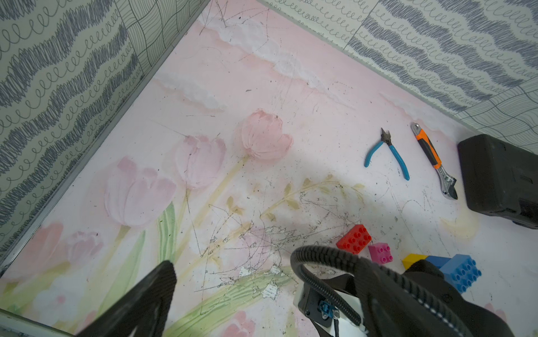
### Distance of the pink brick at (380, 249) from the lens? (in cm)
I'd estimate 36.1 cm.

### Does reaching the pink brick at (380, 249) mean moving the hand left or right?
I'm going with right.

